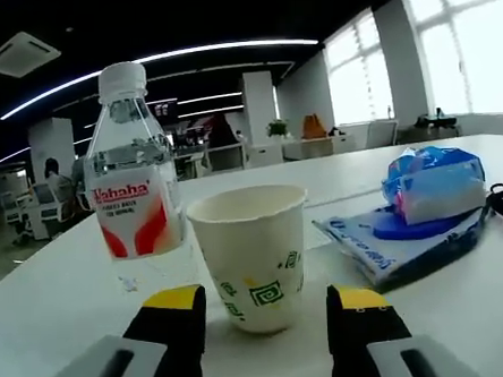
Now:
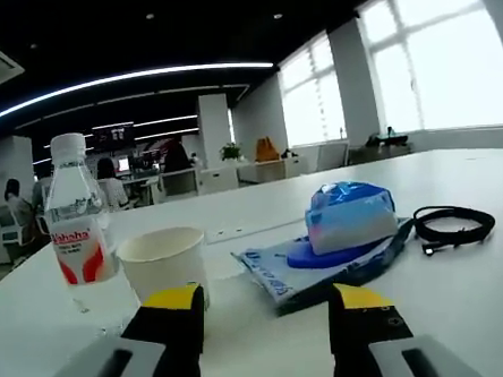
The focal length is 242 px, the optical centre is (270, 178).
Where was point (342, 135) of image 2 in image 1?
[390, 114]
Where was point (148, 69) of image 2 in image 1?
[190, 47]
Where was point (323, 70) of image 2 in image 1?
[369, 48]
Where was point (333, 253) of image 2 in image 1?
[425, 223]
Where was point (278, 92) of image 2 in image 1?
[323, 69]
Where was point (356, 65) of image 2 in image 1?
[403, 43]
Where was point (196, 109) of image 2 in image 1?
[240, 86]
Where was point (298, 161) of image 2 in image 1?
[345, 139]
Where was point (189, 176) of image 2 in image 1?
[235, 151]
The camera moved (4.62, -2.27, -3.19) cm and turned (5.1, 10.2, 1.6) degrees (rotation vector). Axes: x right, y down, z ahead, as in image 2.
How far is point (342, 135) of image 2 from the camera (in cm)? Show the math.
Same point in image 1: (390, 114)
Lens distortion: too large to triangulate
Estimated depth ≈ 352.6 cm
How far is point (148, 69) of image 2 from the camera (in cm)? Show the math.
Same point in image 1: (190, 47)
Lens distortion: too large to triangulate
Estimated depth ≈ 349.6 cm
